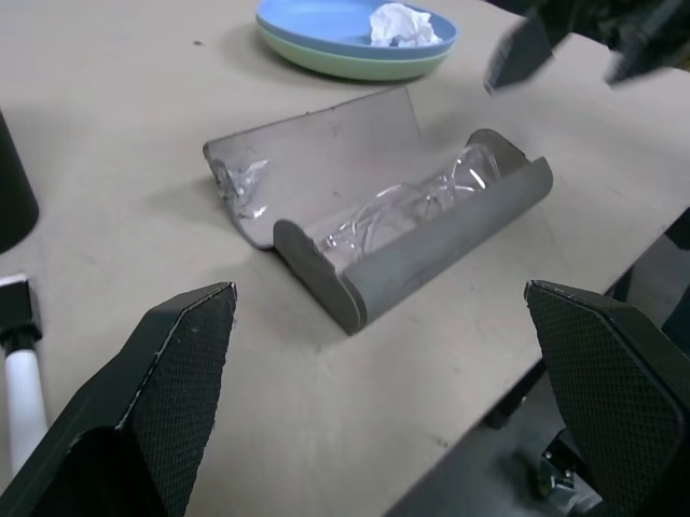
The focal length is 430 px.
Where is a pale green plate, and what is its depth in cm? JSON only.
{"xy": [355, 67], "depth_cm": 34.3}
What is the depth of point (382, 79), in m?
0.36
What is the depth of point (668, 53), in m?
0.17
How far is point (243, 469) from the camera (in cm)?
13.0
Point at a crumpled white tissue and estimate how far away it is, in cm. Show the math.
Position in the image: (400, 22)
Edge pixels: (370, 25), (431, 25)
Size in pixels = 431 - 370 = 61 px
True size ≈ 5.6 cm
Distance from the camera = focal length × true size / size in pixels = 430 × 5.6 / 61 = 39.5 cm
